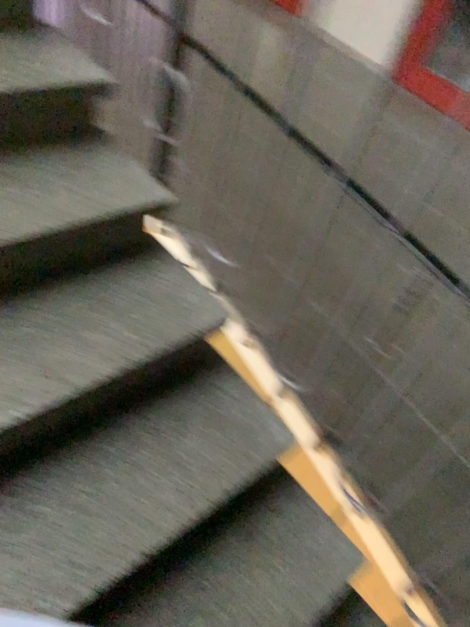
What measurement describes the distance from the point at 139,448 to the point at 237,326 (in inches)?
47.8

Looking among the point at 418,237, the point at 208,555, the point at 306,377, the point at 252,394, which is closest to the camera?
the point at 208,555

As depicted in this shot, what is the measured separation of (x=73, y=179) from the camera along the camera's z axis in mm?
1262

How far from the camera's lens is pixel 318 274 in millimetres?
2588

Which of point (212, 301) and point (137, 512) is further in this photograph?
point (212, 301)

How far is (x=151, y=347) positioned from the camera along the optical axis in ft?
3.88

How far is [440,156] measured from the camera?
4.08m

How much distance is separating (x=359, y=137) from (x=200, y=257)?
7.03 ft

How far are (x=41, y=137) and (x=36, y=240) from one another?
0.32m

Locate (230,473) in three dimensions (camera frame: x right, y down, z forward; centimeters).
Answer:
(-1, 38, 117)

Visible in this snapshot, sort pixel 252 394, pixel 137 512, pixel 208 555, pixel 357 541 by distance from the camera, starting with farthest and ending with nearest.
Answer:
1. pixel 357 541
2. pixel 252 394
3. pixel 208 555
4. pixel 137 512

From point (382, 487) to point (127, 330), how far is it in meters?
1.25

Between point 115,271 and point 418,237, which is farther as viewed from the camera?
point 418,237

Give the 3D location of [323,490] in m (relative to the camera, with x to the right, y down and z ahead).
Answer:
(0.23, 0.47, 1.32)

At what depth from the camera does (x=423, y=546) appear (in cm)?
177

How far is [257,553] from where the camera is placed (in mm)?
1196

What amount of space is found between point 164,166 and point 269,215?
75 cm

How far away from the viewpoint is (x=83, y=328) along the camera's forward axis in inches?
45.1

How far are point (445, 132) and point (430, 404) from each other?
3159 millimetres

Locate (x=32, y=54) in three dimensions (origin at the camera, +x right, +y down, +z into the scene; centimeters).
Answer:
(-52, -64, 132)

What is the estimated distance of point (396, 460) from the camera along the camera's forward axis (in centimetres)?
201

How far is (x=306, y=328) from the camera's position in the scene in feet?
7.73

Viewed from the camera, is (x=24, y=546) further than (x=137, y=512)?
No
